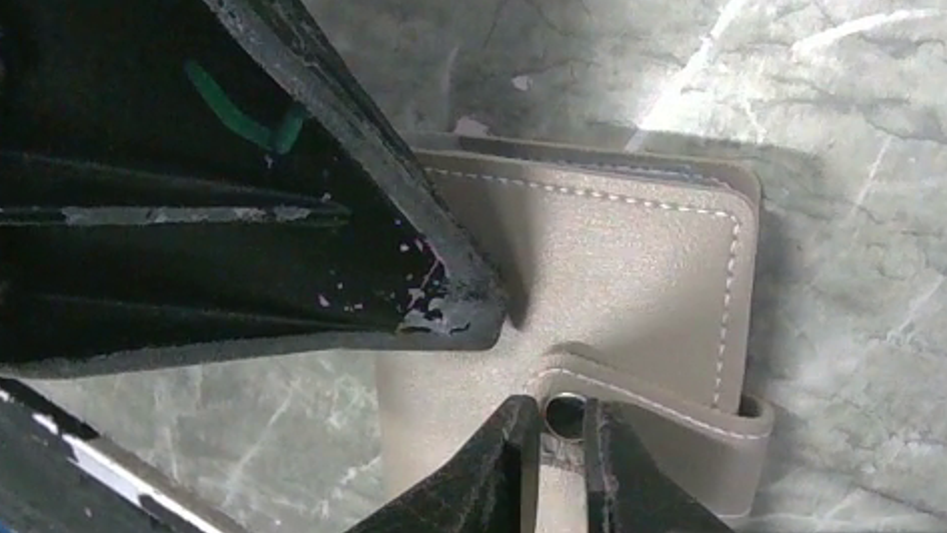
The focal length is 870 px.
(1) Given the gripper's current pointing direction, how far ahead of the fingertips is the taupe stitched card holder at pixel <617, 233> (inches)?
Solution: 0.7
